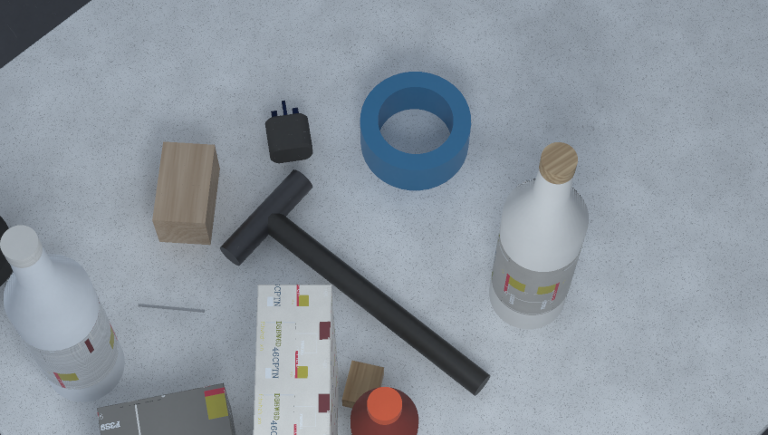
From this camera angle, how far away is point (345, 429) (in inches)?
58.03

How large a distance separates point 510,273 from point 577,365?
0.15m

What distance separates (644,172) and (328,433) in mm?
516

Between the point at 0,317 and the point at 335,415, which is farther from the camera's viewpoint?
the point at 0,317

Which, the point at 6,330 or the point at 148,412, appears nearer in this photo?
the point at 148,412

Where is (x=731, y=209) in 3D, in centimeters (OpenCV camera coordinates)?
(35.1, -0.8, 156.8)

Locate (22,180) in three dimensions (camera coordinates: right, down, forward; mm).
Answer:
(-369, -37, 1580)

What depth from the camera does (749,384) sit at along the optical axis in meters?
1.49

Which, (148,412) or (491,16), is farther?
(491,16)

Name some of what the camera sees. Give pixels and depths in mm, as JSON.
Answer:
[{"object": "block", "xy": [360, 381], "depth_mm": 1470}]

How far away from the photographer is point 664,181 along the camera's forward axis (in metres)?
1.58

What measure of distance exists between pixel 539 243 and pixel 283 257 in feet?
1.03

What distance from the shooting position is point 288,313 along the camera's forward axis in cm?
127.6

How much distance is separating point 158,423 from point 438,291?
0.31 m

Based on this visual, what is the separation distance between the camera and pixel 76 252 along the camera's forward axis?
154.8 cm

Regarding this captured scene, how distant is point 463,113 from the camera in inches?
61.32

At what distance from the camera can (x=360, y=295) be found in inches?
59.23

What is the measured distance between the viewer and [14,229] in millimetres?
1229
